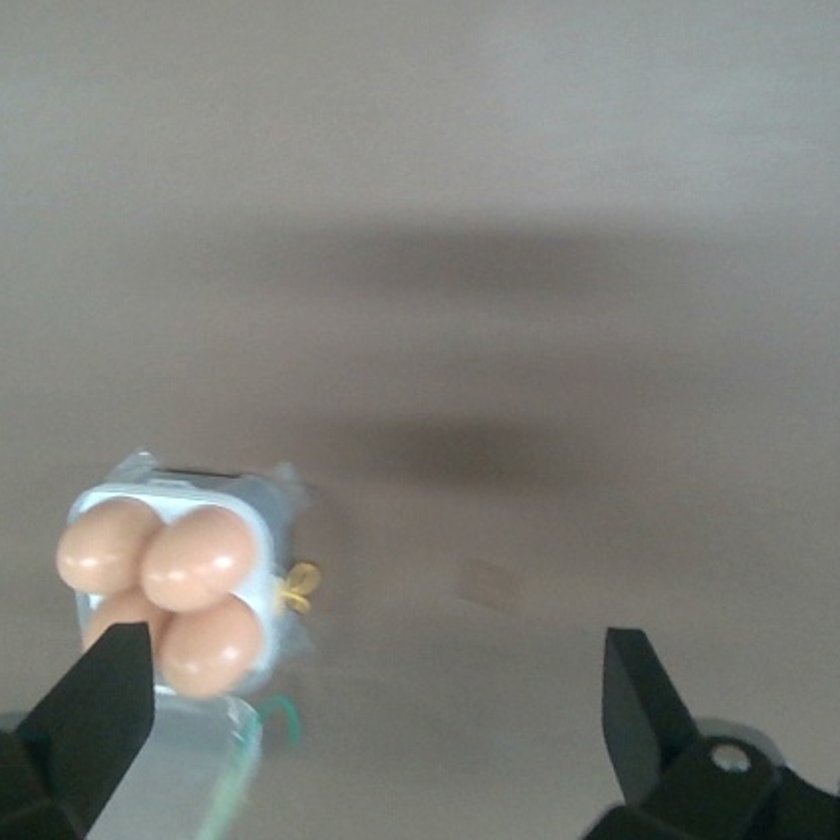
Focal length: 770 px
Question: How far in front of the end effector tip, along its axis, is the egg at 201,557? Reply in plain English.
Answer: The forward offset of the egg at 201,557 from the gripper's fingertips along the approach axis is 16.7 centimetres.

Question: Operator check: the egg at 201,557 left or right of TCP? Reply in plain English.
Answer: To grasp the egg at 201,557, the jaws have to slide left.

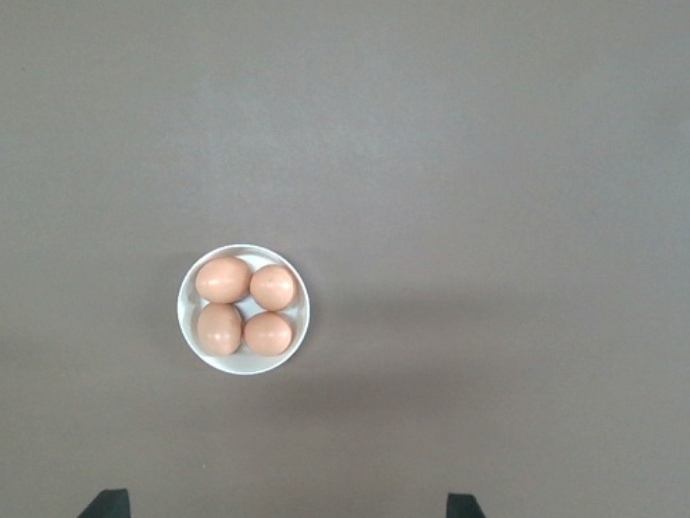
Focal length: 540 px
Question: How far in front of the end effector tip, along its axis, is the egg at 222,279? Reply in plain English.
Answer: The forward offset of the egg at 222,279 from the gripper's fingertips along the approach axis is 31.9 centimetres.

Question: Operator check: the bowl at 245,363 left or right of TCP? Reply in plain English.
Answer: To grasp the bowl, the jaws have to slide left.

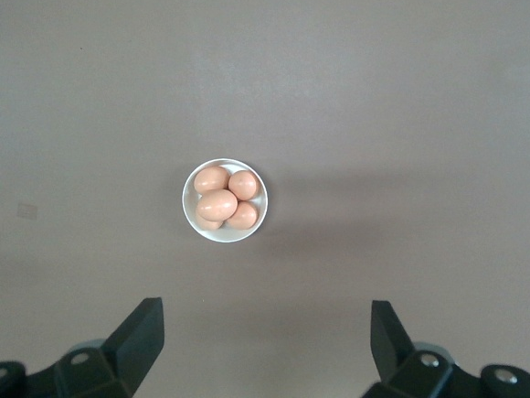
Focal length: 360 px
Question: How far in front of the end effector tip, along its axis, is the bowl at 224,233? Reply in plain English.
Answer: The forward offset of the bowl from the gripper's fingertips along the approach axis is 34.0 centimetres.

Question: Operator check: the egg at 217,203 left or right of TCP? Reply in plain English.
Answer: To grasp the egg at 217,203, the jaws have to slide left.

